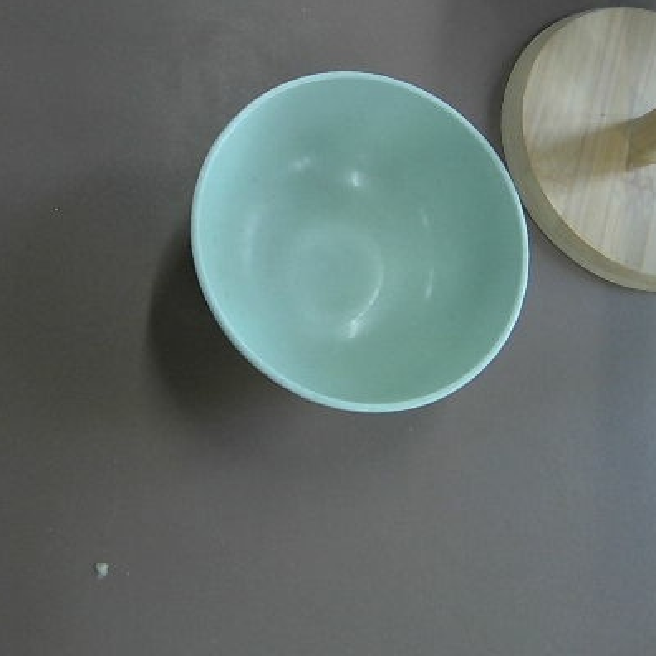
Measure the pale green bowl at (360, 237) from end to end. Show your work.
True span ≈ 13.2 cm
Edges: (359, 73), (359, 410)
Span in the image = 410 - 73 = 337 px
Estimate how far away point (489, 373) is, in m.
0.348
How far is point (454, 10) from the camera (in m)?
0.390
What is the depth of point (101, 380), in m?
0.315
